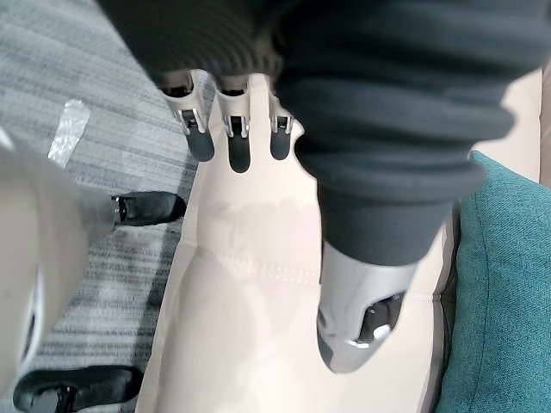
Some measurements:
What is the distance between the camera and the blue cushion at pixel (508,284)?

Maybe 258 mm.

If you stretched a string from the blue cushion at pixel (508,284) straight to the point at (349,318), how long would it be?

I'd say 282 mm.

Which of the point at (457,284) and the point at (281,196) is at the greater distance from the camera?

I think the point at (457,284).

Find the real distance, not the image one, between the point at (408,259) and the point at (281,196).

Around 184 mm.

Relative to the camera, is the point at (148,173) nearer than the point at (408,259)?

no

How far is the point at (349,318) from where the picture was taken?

I'd say 72 mm.

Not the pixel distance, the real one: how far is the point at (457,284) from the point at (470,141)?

About 324 mm, straight-line.

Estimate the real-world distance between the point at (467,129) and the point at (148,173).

My estimate is 643 mm.

